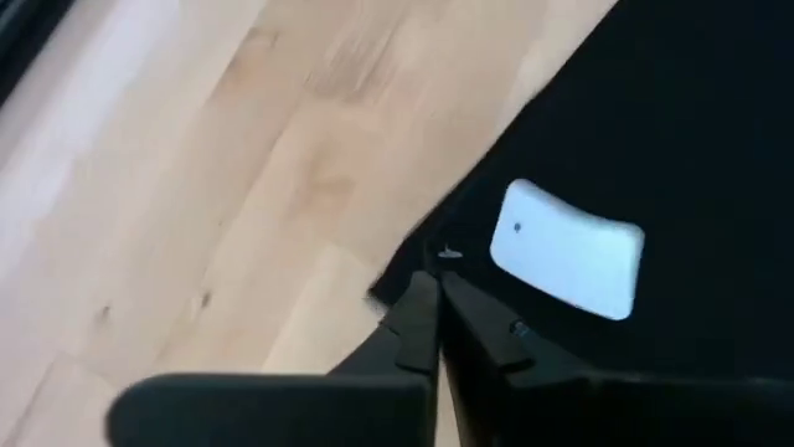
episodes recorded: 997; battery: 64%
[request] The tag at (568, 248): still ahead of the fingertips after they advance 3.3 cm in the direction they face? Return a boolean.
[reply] True
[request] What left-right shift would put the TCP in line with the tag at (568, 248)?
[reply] 6.4 cm right.
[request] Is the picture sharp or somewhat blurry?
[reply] Somewhat blurry
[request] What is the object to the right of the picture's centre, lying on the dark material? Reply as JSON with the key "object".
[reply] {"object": "white tag with a small hole near one end"}
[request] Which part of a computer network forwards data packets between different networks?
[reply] A router
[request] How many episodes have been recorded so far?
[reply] 997 episodes have been recorded so far.
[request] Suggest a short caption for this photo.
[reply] Gripper reaching over a wooden surface
